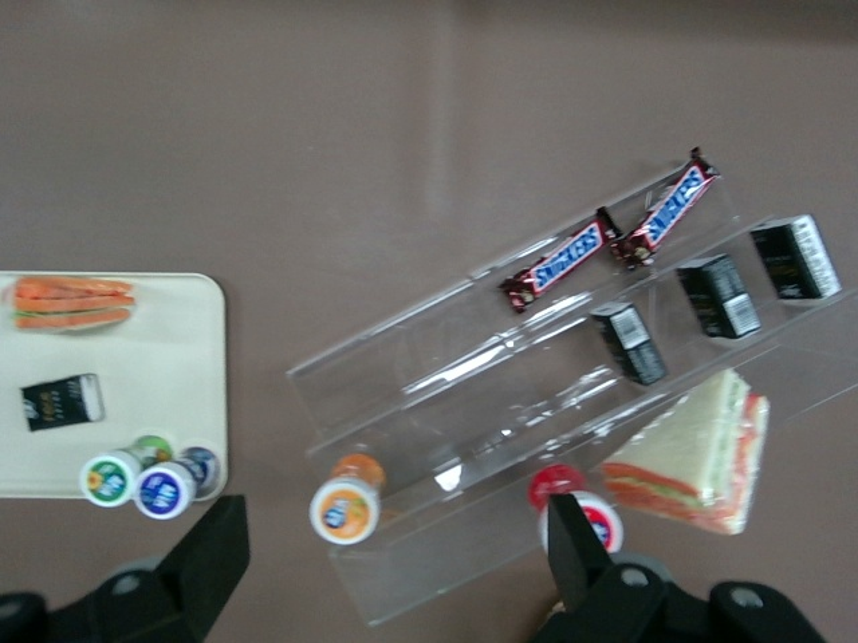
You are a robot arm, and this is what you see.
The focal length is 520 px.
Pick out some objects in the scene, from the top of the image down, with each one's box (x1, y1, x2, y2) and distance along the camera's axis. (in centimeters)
- chocolate bar: [611, 147, 720, 271], 54.9 cm
- clear plastic tray: [290, 180, 858, 623], 59.9 cm
- chocolate bar: [499, 208, 619, 312], 54.9 cm
- small black box: [751, 214, 841, 300], 45.9 cm
- small black box: [677, 255, 760, 339], 45.3 cm
- white tray: [0, 273, 228, 498], 60.5 cm
- sandwich: [12, 276, 135, 331], 52.6 cm
- small black box: [591, 303, 666, 384], 45.7 cm
- sandwich: [602, 368, 770, 534], 36.7 cm
- small black box: [21, 374, 105, 431], 57.9 cm
- orange capped bottle: [310, 453, 386, 545], 43.6 cm

